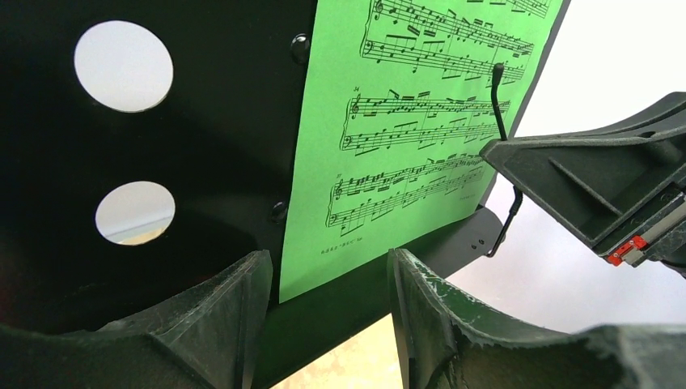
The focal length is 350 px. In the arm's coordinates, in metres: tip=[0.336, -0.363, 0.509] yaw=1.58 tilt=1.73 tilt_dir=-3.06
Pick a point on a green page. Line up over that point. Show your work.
Green page: at (391, 178)
Spot straight below the gripper: (301, 309)
Offset right in the picture ≈ 0.031 m
Offset up in the picture ≈ 0.061 m
Picture right, in the arm's axes = (cos(yaw), sin(yaw)) = (cos(1.58), sin(1.58)) = (-0.009, 1.000)
Picture up, in the arm's axes = (-sin(yaw), cos(yaw)) = (-1.000, -0.009)
Move = offset right × picture right + offset up × picture up = 0.031 × (-0.009, 1.000) + 0.061 × (-1.000, -0.009) = (-0.061, 0.030) m
New position = tip + move = (0.336, -0.363) + (-0.061, 0.030) = (0.275, -0.333) m
Length of the move = √((-0.061)² + 0.030²) = 0.068 m
Lined up before the move (within 0.02 m)? 0.068 ≥ 0.02, so no
